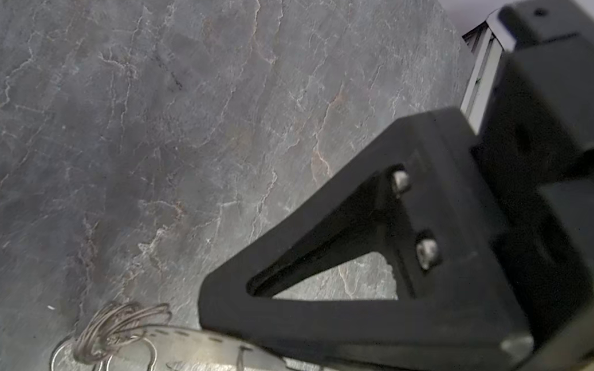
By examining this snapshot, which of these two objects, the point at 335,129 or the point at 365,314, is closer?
the point at 365,314

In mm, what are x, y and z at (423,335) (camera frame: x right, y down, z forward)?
(28, 32, 84)

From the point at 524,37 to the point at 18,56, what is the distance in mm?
246

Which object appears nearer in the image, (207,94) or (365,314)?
(365,314)

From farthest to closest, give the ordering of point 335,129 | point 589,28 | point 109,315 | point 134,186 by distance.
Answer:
point 335,129
point 134,186
point 109,315
point 589,28

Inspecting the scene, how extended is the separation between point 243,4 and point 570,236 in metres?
0.31

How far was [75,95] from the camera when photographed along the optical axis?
0.23 meters

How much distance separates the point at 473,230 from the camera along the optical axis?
0.09 meters

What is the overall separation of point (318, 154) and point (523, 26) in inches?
9.41

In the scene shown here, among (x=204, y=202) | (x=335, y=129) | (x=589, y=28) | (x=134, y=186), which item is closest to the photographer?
(x=589, y=28)

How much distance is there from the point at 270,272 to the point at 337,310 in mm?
25

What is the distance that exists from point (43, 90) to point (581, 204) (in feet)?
0.83

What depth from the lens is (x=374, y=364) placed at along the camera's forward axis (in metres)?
0.10

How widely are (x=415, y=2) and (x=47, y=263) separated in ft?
1.48

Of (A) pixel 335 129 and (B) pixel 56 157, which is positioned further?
(A) pixel 335 129

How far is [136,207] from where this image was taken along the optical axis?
0.24 metres

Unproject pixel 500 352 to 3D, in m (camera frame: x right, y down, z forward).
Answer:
(0.043, 0.033, 0.078)

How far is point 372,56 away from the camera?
1.333 ft

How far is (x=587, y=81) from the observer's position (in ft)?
0.27

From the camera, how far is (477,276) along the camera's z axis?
3.28 inches

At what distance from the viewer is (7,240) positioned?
0.20 metres

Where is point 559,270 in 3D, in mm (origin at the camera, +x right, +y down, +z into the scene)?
(49, 15, 71)

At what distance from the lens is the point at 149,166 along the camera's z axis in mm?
248
